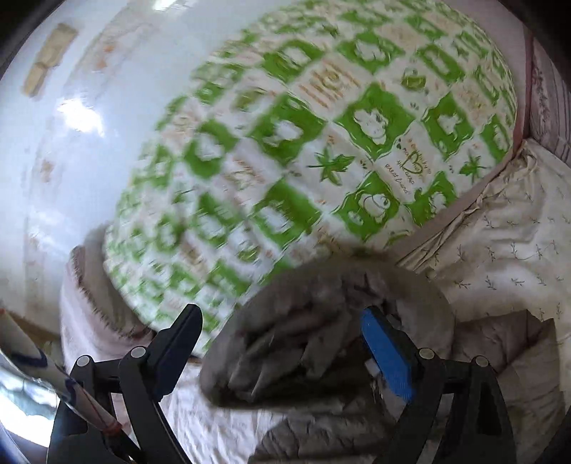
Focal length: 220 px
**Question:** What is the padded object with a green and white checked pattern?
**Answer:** It is a pillow.

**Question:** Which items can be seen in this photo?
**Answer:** The photo shows a patterned pillow, a pale printed sheet, dark crumpled fabric items and parts of a black gripper.

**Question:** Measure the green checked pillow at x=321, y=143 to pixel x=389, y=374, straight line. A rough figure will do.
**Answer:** 14 cm

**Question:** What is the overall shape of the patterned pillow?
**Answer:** The pillow is roughly rectangular with rounded corners.

